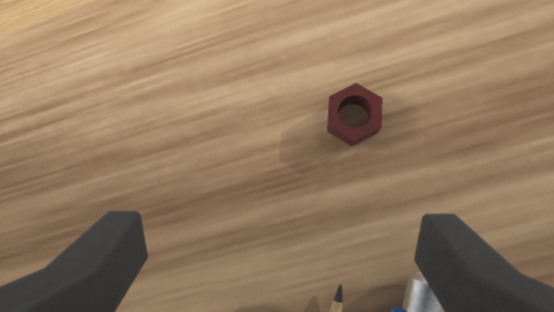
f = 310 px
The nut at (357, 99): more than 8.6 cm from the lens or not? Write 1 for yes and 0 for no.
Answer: 1
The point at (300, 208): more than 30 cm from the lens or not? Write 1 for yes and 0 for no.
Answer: 0
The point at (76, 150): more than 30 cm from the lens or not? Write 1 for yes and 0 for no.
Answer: 0
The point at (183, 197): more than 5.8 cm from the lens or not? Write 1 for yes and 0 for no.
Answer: 1
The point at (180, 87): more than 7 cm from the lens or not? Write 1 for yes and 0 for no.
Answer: 1
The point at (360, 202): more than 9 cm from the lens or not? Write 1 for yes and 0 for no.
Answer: 1
